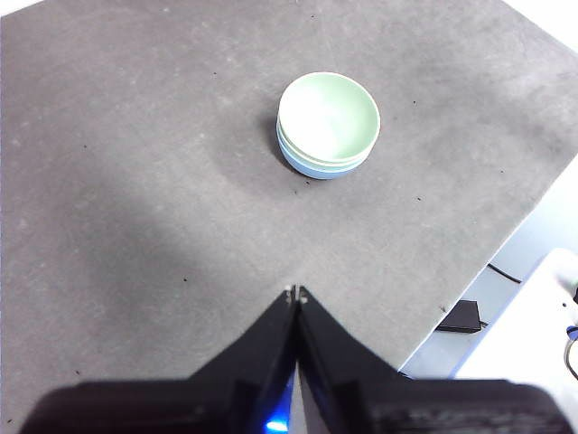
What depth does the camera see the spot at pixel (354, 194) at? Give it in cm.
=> 60.3cm
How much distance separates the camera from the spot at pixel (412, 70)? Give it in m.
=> 0.743m
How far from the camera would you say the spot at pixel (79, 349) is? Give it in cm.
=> 45.9cm
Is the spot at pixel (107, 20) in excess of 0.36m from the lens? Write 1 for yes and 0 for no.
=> 1
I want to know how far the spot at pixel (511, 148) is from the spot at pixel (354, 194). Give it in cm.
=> 29.9cm
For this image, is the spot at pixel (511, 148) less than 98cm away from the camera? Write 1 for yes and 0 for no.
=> 1
